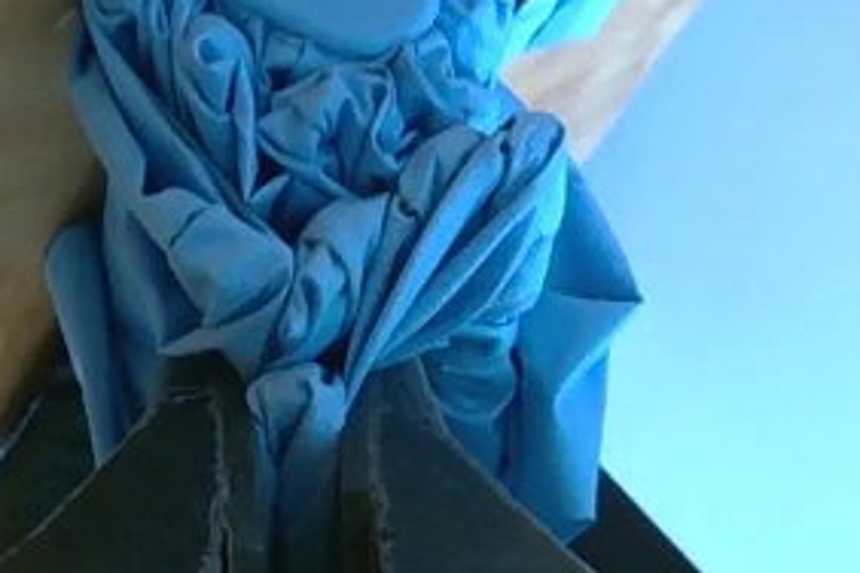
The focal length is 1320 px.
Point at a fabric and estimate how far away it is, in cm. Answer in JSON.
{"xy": [352, 224], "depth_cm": 12.0}
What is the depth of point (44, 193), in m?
0.159
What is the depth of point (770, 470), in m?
0.771
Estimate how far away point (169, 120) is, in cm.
12.3
